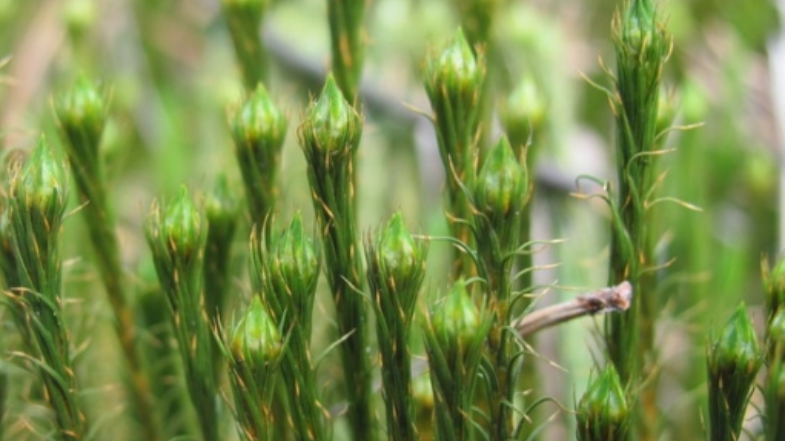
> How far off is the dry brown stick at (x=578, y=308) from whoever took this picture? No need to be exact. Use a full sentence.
Measured from the camera, the dry brown stick at (x=578, y=308) is 13 cm away.
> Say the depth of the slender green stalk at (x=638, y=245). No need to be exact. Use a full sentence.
The slender green stalk at (x=638, y=245) appears at a camera distance of 13 cm.
